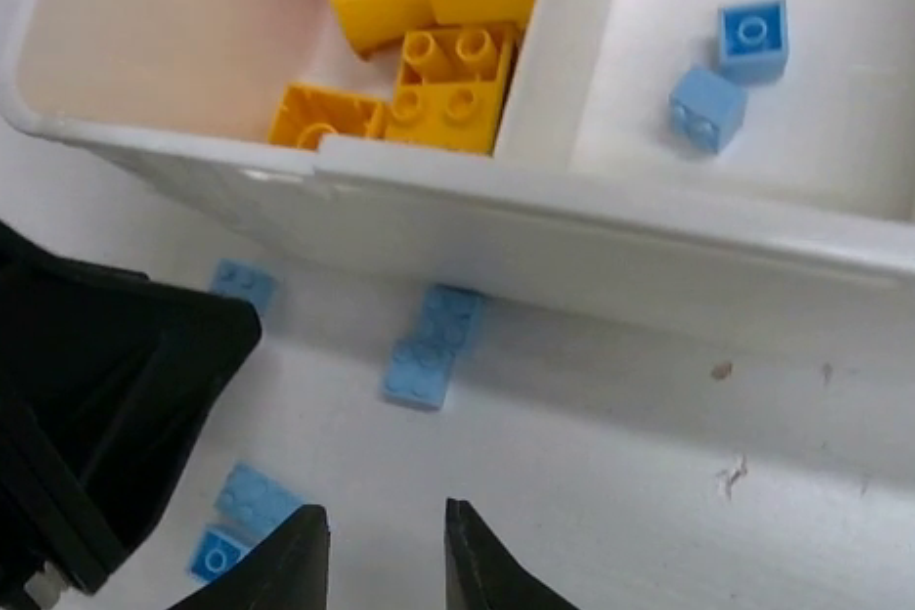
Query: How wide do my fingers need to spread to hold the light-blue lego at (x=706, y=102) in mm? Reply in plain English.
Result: roughly 19 mm
